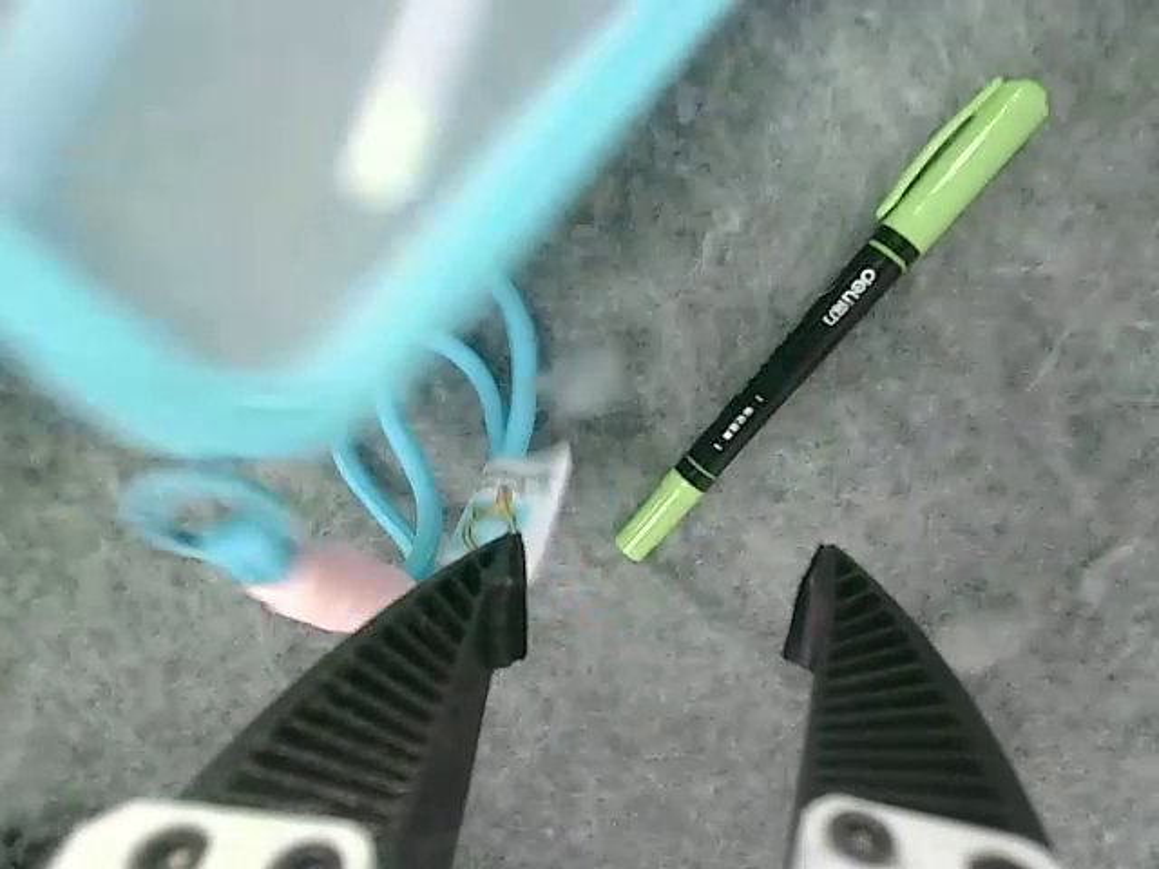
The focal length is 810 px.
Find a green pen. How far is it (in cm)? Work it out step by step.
Location: (967, 152)
Edges: (617, 543), (1031, 82)
Apparent size = √((1031 - 617)² + (543 - 82)²) = 620 px
Real size ≈ 14.2 cm
Depth = focal length · real size / apparent size = 810 · 14.2 / 620 = 18.6 cm
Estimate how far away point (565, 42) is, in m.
0.178
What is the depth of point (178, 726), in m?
0.227
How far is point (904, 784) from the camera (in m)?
0.087
